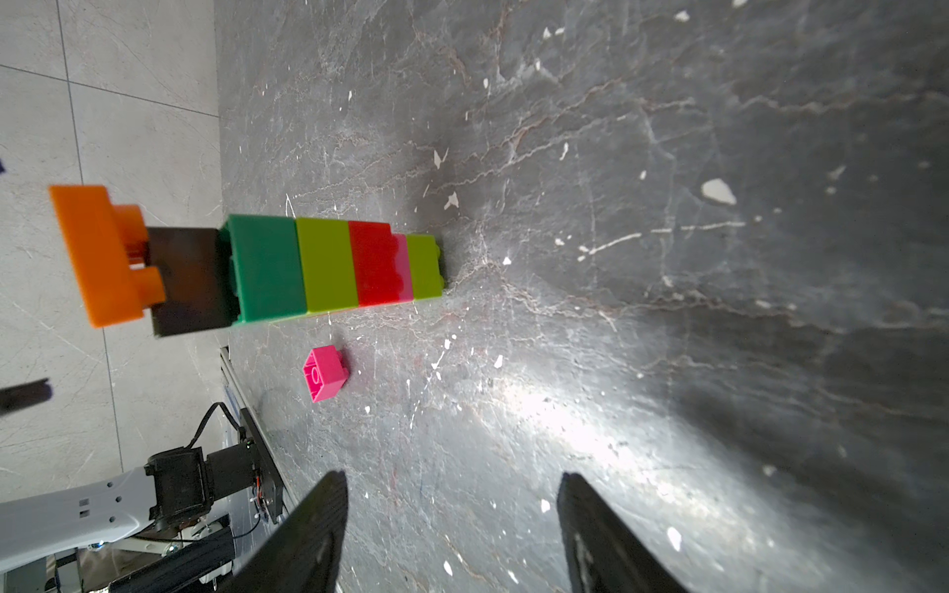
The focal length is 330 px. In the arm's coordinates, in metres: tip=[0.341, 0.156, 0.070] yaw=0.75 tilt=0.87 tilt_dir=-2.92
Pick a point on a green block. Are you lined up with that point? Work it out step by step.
Green block: pixel (321, 235)
Spot straight below the gripper: (565, 422)
Gap right in the picture ≈ -0.061 m
Gap up in the picture ≈ 0.069 m
Picture right, in the arm's axes = (cos(yaw), sin(yaw)) = (cos(0.75), sin(0.75)) = (0.732, 0.682)
Picture up, in the arm's axes = (-sin(yaw), cos(yaw)) = (-0.682, 0.732)
Move = gap right × picture right + gap up × picture up = -0.061 × (0.732, 0.682) + 0.069 × (-0.682, 0.732) = (-0.092, 0.009) m
Target = tip + move = (0.341, 0.156) + (-0.092, 0.009) = (0.249, 0.165) m
Length of the move = √((-0.092)² + 0.009²) = 0.092 m
Lined up (within 0.02 m)? 0.092 ≥ 0.02, so no
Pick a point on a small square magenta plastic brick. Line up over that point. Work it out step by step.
Small square magenta plastic brick: pixel (324, 371)
Spot straight below the gripper: (565, 422)
Gap right in the picture ≈ -0.197 m
Gap up in the picture ≈ -0.016 m, ignoring height (the point only appears above the landing spot because of the viewpoint)
Picture right, in the arm's axes = (cos(yaw), sin(yaw)) = (cos(0.75), sin(0.75)) = (0.732, 0.682)
Picture up, in the arm's axes = (-sin(yaw), cos(yaw)) = (-0.682, 0.732)
Move = gap right × picture right + gap up × picture up = -0.197 × (0.732, 0.682) + (-0.016) × (-0.682, 0.732) = (-0.133, -0.146) m
Target = tip + move = (0.341, 0.156) + (-0.133, -0.146) = (0.208, 0.010) m
Length of the move = √((-0.133)² + (-0.146)²) = 0.197 m
Already lined up (within 0.02 m)? 0.197 ≥ 0.02, so no
